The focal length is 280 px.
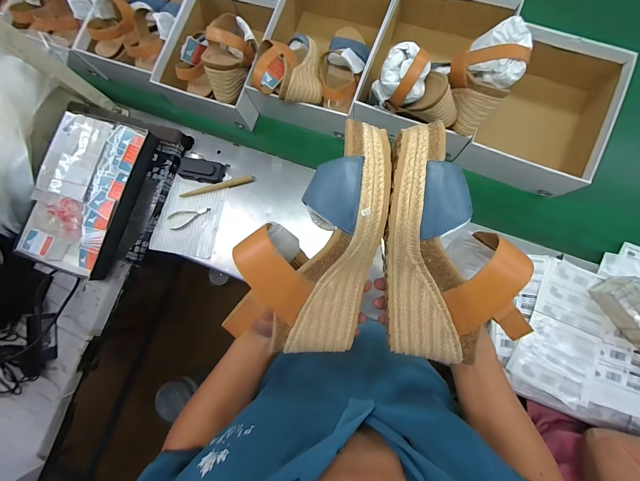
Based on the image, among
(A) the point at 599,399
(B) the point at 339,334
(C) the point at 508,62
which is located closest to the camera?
(B) the point at 339,334

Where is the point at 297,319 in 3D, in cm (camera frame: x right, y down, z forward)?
(-2.2, 7.8, 27.8)

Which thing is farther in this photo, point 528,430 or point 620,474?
point 620,474

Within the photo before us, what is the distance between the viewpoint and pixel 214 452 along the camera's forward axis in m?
0.237

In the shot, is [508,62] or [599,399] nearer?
[508,62]

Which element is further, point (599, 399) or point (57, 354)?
point (57, 354)

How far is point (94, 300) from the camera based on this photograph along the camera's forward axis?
2.267 ft

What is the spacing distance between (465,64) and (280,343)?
530 mm

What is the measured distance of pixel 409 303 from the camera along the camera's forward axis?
0.920 feet

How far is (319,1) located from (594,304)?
34.58 inches

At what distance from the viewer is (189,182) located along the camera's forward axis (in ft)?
2.211

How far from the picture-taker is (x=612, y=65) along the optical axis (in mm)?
554

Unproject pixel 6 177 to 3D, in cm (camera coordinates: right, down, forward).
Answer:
(-65.1, -13.1, 58.5)

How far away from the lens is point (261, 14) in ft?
2.186

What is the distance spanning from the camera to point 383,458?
219 millimetres

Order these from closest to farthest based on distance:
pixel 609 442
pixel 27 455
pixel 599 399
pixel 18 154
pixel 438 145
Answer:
1. pixel 438 145
2. pixel 609 442
3. pixel 599 399
4. pixel 18 154
5. pixel 27 455

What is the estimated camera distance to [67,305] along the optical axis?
675mm

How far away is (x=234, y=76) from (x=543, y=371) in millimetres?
828

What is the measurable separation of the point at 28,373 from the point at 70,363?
7.6 cm

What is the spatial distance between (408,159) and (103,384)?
1611 mm

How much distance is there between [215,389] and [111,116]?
0.697 meters

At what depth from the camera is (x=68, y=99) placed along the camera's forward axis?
2.235 ft

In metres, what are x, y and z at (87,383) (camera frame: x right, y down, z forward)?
(-0.981, 0.603, 1.187)
